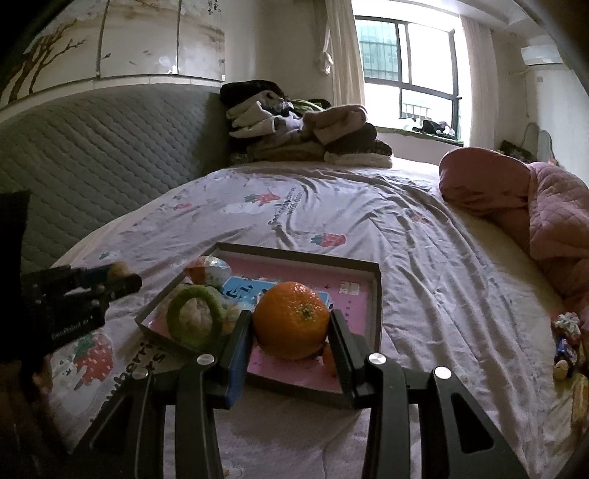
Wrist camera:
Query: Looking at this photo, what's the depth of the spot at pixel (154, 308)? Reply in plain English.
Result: The spot at pixel (154, 308) lies at roughly 0.28 m from the camera.
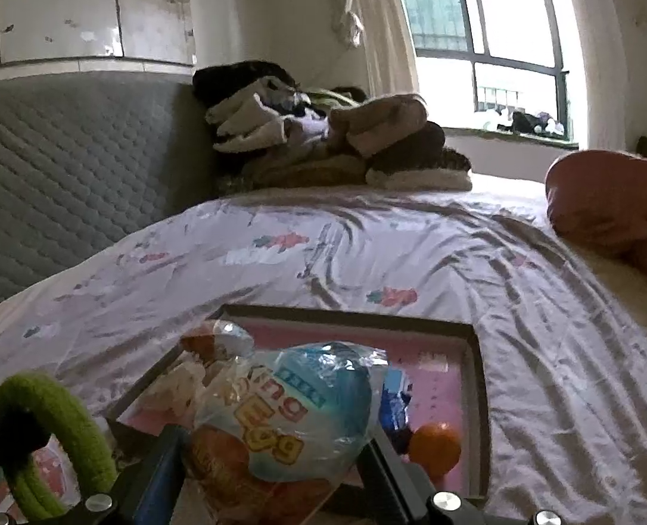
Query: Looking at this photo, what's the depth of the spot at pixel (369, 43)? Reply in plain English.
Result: The spot at pixel (369, 43) lies at roughly 2.35 m from the camera.
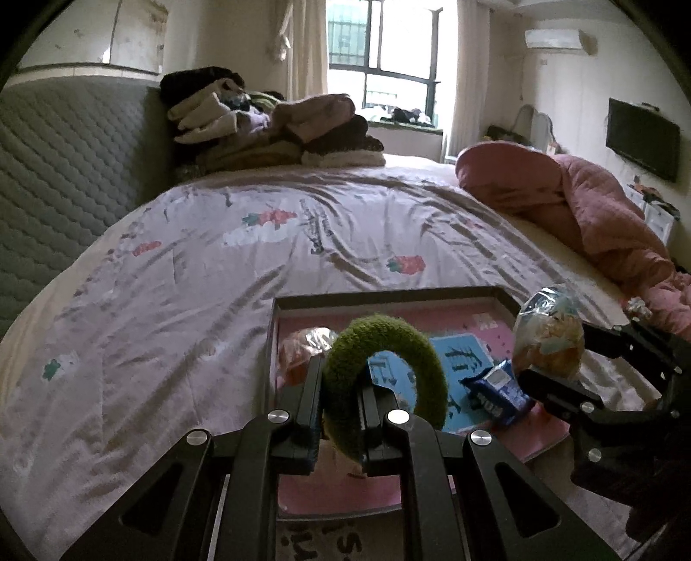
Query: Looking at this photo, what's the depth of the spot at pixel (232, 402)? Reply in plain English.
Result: The spot at pixel (232, 402) lies at roughly 0.21 m from the camera.
